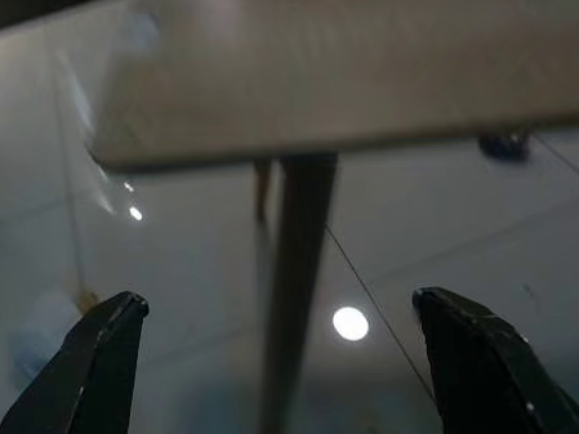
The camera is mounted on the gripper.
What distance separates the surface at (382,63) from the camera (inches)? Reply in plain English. Around 11.4 in.
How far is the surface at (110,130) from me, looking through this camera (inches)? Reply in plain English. Around 11.2 in.
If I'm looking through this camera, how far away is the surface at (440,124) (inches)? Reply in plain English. Around 9.8 in.
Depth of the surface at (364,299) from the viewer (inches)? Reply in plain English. Roughly 42.2 in from the viewpoint.
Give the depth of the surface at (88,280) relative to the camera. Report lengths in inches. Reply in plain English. About 47.1 in.
